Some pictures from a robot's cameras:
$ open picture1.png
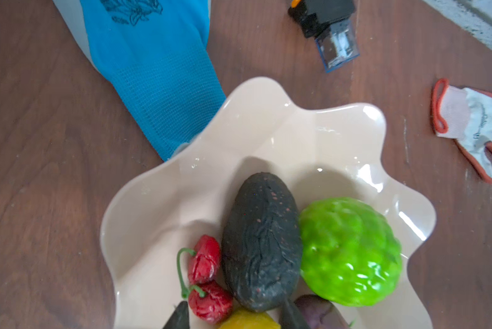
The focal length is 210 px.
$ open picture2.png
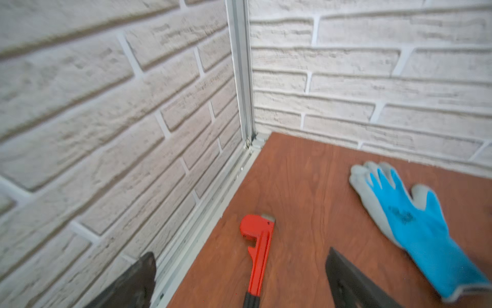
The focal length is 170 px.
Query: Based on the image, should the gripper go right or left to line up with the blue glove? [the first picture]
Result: left
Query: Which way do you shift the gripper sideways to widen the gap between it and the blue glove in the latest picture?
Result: left
